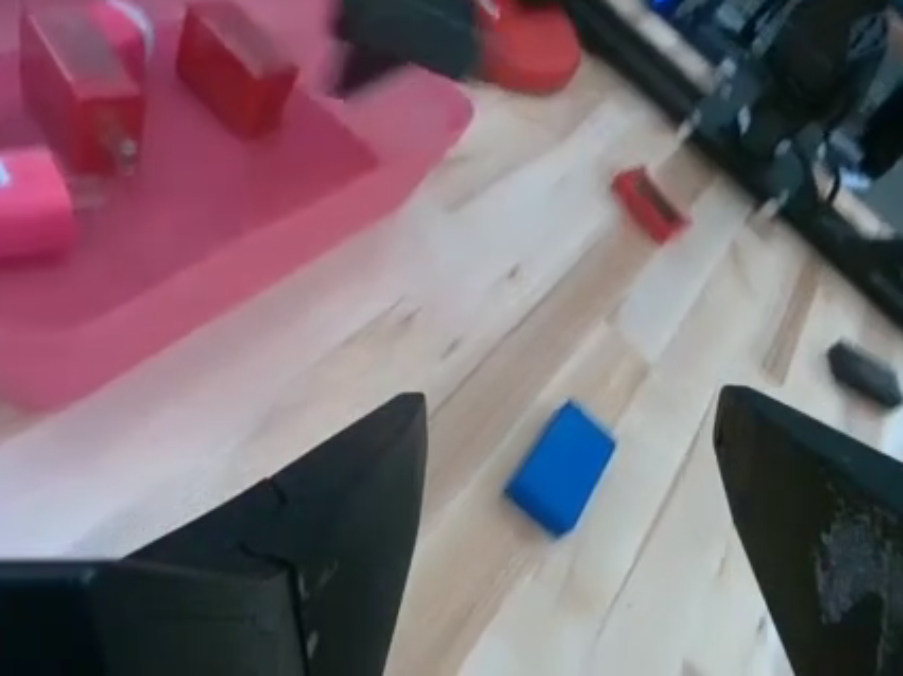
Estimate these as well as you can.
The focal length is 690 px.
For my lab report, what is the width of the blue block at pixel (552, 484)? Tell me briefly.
About 0.037 meters.

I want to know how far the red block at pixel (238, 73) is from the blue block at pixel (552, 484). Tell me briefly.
It's about 0.262 meters.

